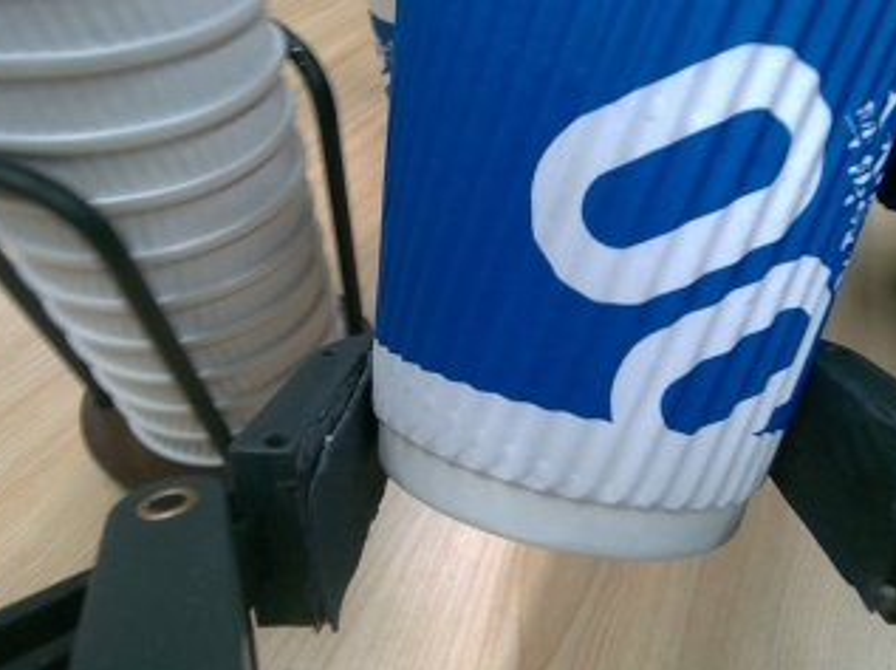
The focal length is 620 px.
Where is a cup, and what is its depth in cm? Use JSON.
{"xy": [640, 145], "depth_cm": 5.6}
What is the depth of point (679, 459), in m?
0.069
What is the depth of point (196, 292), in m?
0.153
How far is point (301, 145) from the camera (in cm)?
16.6
